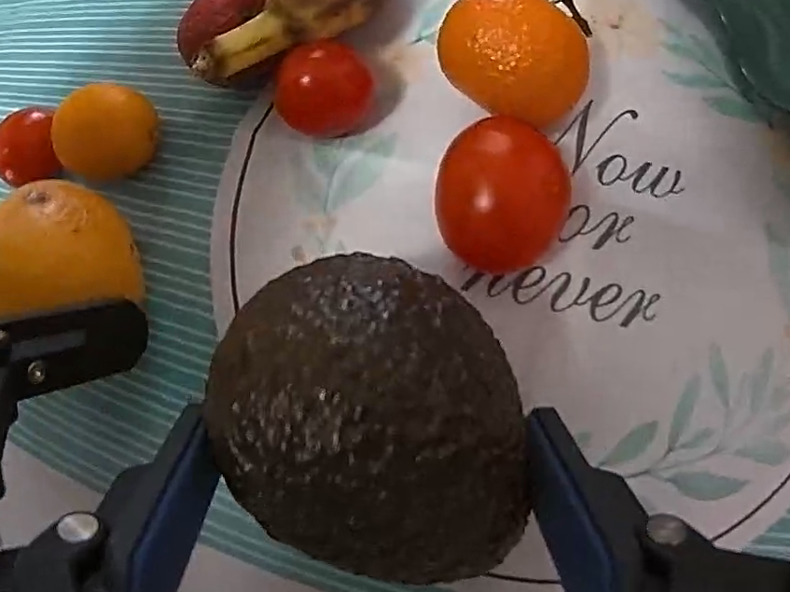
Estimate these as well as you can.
need width of the avocado
Report lengths in cm. Digits only. 6
How far is the avocado from where the picture was taken (cm)? Digits only. 9
